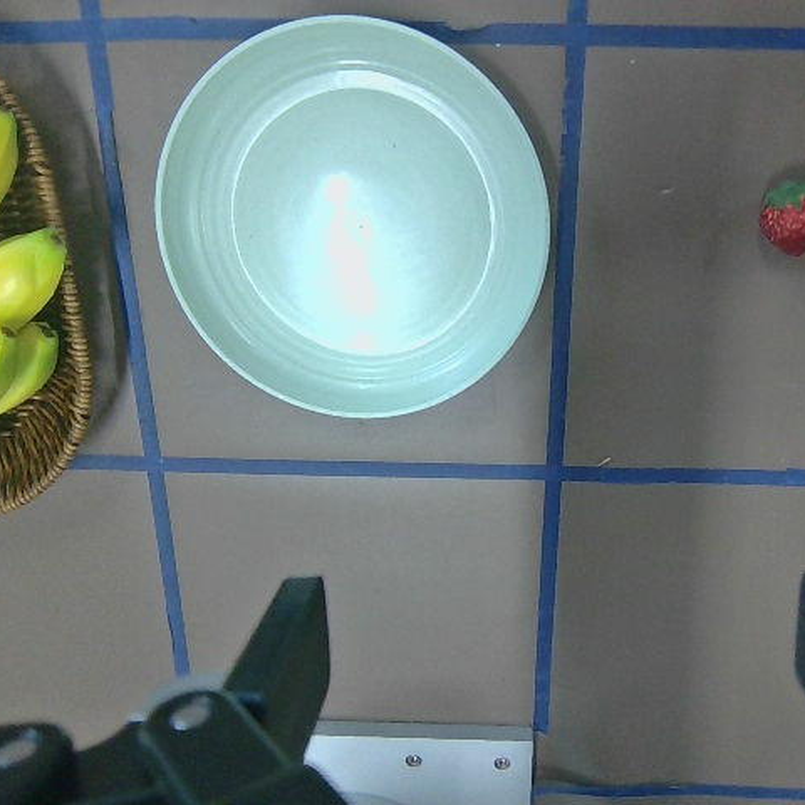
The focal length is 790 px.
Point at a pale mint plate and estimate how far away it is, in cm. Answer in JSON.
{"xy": [354, 222], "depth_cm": 41.1}
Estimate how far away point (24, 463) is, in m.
0.440
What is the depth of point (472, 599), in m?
0.500
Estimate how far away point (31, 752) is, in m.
0.091
